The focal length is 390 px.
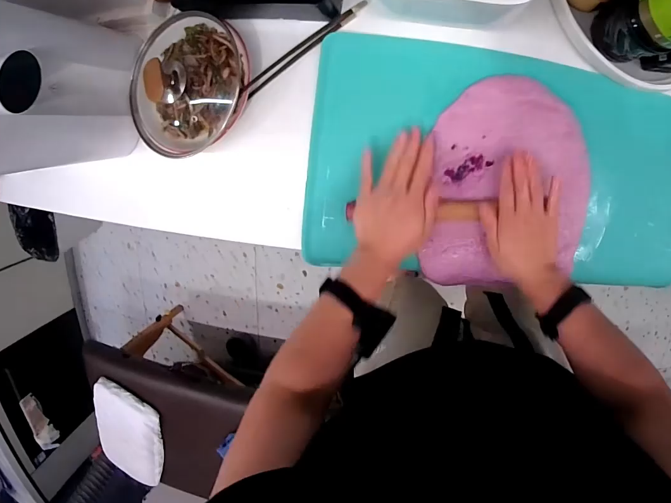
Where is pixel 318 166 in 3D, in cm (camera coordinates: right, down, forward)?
(-2.4, -11.4, 52.0)

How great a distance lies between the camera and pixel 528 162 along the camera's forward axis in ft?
1.381

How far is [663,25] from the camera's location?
0.229m

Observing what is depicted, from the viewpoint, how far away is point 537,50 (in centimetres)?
41.4

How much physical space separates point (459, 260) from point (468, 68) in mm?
262

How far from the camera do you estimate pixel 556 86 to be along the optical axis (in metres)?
0.433

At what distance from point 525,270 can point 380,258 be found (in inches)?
7.16

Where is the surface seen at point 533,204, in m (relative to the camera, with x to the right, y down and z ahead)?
(0.241, -0.055, 0.431)

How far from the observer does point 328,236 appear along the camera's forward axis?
1.793 ft

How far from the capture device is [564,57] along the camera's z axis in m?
0.412

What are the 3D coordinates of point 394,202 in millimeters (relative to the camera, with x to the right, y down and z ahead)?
(72, -60, 471)

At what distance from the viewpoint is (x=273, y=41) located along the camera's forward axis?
19.42 inches

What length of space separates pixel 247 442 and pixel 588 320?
382 mm

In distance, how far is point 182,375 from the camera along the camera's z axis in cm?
116.1

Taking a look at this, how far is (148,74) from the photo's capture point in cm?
43.2

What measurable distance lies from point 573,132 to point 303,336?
42.5 centimetres

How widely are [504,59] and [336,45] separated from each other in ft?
0.746
